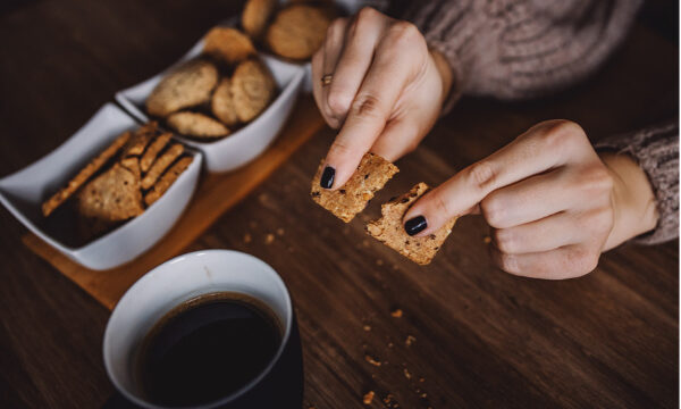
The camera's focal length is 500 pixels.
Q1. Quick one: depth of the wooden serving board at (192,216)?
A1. About 34.8 cm

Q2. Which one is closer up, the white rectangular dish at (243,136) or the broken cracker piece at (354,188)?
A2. The broken cracker piece

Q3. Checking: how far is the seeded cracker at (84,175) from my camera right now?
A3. About 32.0 cm

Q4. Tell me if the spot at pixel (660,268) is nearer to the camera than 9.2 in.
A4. No

